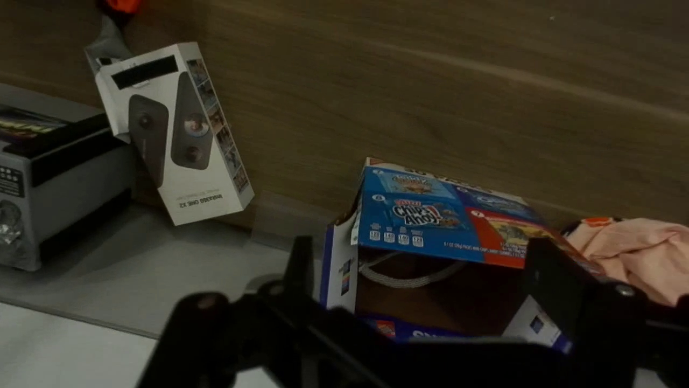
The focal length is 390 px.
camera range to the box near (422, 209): 17.4 in
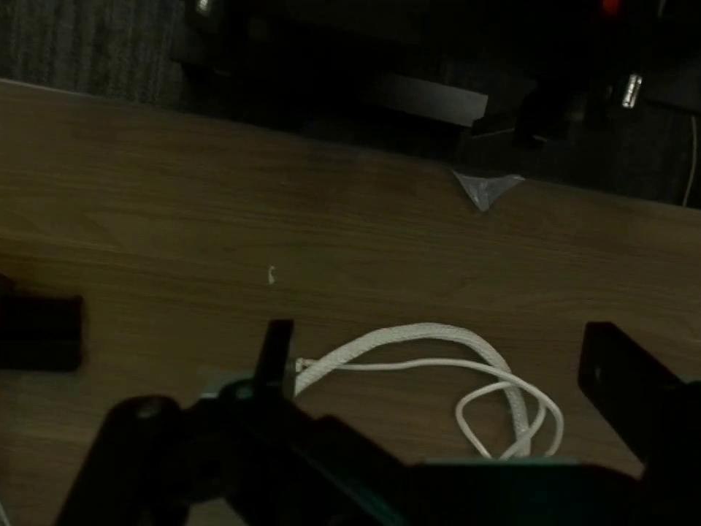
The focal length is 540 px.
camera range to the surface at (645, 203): 19.0 in
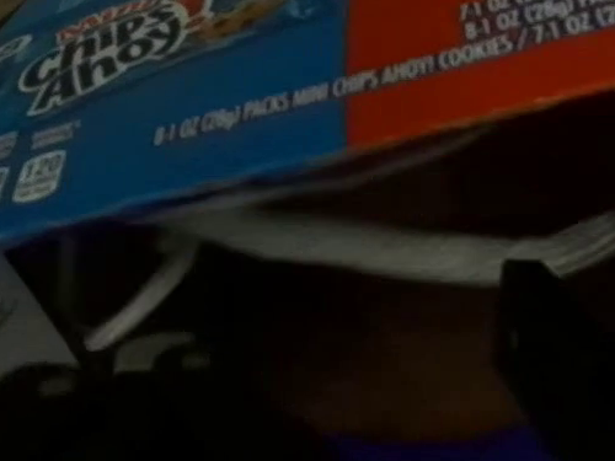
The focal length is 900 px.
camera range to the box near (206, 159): 6.7 in
